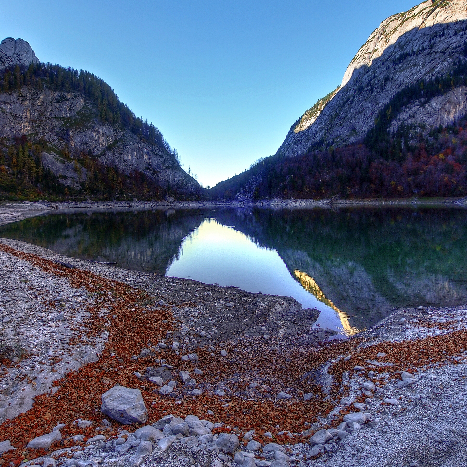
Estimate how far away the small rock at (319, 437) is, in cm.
449.6
